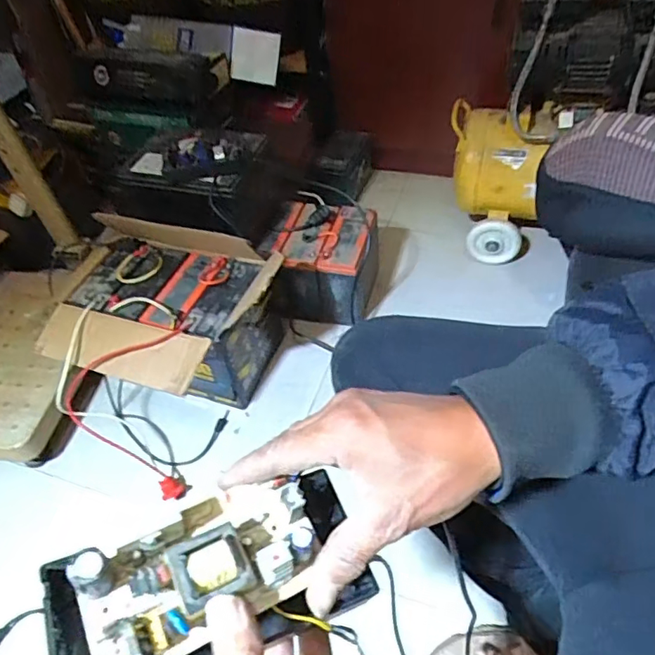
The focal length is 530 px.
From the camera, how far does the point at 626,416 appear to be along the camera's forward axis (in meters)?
0.28

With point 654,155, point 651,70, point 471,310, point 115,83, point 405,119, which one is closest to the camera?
point 654,155

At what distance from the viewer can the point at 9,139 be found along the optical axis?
918 mm

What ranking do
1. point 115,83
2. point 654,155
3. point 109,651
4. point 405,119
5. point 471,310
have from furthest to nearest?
1. point 405,119
2. point 471,310
3. point 115,83
4. point 654,155
5. point 109,651

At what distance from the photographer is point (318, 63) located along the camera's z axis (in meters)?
1.21

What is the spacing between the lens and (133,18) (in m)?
1.13

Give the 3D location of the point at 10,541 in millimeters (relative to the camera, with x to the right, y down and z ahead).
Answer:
(-509, 343, 851)

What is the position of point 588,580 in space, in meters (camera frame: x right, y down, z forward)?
(0.176, 0.171, 0.359)

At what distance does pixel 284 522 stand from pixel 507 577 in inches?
14.04

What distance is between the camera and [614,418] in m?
0.29

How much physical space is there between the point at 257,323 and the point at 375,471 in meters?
0.77

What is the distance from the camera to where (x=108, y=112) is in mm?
1127

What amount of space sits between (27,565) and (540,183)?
1011 millimetres

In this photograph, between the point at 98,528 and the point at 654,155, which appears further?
the point at 98,528

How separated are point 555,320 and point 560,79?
783mm

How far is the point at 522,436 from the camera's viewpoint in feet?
0.93

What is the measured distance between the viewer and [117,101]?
3.562 ft

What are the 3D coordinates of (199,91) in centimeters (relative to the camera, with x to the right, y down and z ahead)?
(-24.0, -44.4, 99.7)

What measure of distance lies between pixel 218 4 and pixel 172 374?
76.8cm

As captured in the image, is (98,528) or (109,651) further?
(98,528)

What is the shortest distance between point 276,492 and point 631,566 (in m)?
0.24

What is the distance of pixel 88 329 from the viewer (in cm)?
85.8
